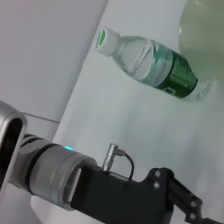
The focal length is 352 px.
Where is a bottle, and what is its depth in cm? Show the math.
Position in the image: (150, 67)
Edge pixels: (143, 83), (160, 44)
Apparent size = √((160 − 143)² + (83 − 44)²) = 43 px
Actual size ≈ 5.6 cm
Depth = focal length × actual size / apparent size = 352 × 5.6 / 43 = 45.8 cm
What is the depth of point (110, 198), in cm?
35.4
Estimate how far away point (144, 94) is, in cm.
63.1
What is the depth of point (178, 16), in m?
0.627
